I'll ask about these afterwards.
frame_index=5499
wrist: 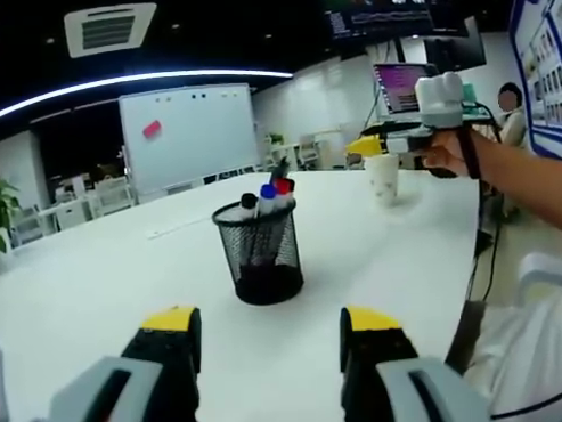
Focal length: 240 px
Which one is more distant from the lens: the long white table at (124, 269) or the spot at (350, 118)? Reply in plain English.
Comparing how far the long white table at (124, 269) and the spot at (350, 118) are from the camera, the farther is the spot at (350, 118).
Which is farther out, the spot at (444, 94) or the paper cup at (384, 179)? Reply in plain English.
As for the spot at (444, 94) and the paper cup at (384, 179), the farther away is the paper cup at (384, 179).
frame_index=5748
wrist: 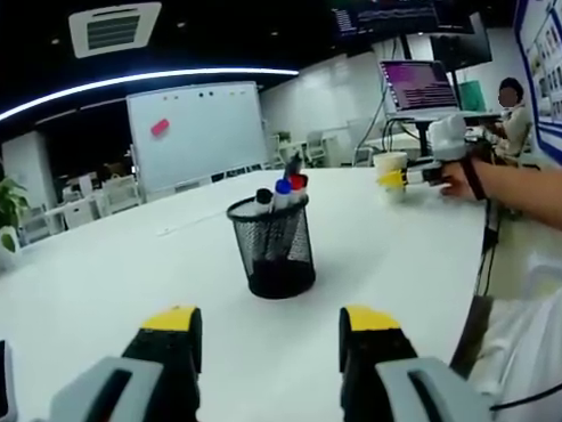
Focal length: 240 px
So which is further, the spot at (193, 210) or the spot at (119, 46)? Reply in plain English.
Of the spot at (193, 210) and the spot at (119, 46), the one farther from the camera is the spot at (119, 46).
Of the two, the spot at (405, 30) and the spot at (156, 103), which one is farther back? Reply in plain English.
Of the spot at (405, 30) and the spot at (156, 103), the one sitting further away is the spot at (156, 103).
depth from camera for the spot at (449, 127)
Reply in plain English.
From where the picture was taken, the spot at (449, 127) is about 308 millimetres away.
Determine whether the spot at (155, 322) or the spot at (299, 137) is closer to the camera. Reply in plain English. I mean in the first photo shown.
Of the spot at (155, 322) and the spot at (299, 137), the camera is closer to the spot at (155, 322).
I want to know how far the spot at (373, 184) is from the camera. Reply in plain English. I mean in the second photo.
The spot at (373, 184) lies at roughly 623 millimetres from the camera.
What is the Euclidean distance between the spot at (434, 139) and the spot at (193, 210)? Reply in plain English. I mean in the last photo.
The spot at (193, 210) lies at a distance from the spot at (434, 139) of about 668 millimetres.
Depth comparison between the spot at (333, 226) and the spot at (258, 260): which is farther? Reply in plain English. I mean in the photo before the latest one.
Between the spot at (333, 226) and the spot at (258, 260), the more distant from the lens is the spot at (333, 226).
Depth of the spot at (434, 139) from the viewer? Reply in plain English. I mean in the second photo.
The spot at (434, 139) lies at roughly 341 millimetres from the camera.
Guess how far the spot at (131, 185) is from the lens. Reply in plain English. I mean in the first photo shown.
The spot at (131, 185) appears at a camera distance of 1153 millimetres.
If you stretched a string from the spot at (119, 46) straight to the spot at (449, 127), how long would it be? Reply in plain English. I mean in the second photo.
From the spot at (119, 46) to the spot at (449, 127) it is 3141 millimetres.
